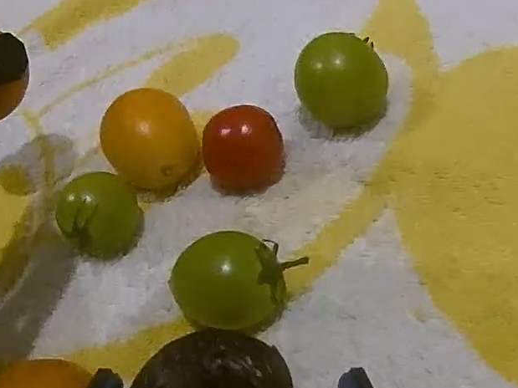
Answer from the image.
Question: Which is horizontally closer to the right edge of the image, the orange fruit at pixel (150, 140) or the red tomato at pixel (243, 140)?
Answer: the red tomato

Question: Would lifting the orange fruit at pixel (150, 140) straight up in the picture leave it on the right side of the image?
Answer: no

